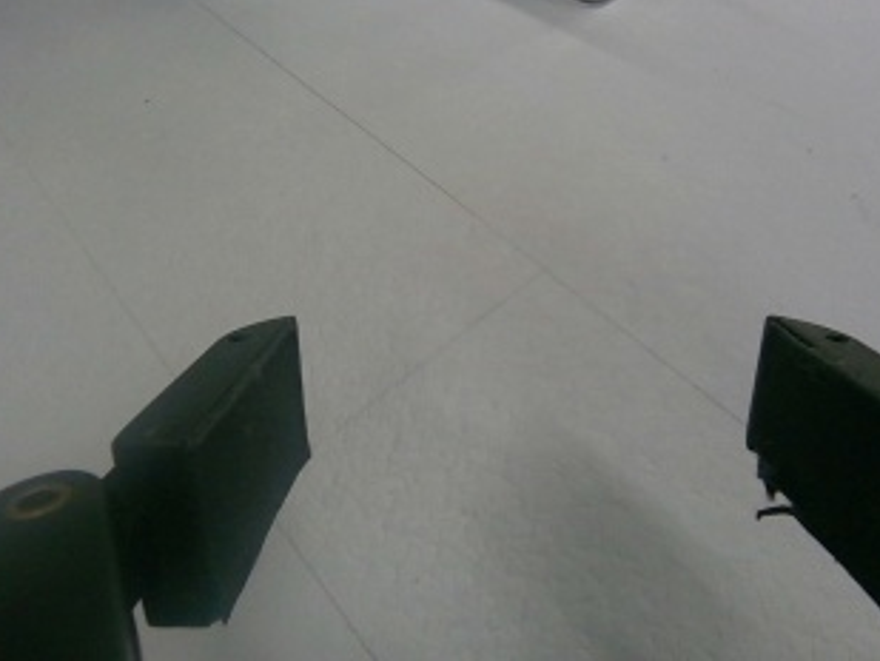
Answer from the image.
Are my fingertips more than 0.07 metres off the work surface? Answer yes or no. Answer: No
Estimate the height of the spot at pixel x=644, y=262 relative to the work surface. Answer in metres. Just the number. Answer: 0.000
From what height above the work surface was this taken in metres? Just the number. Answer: 0.138
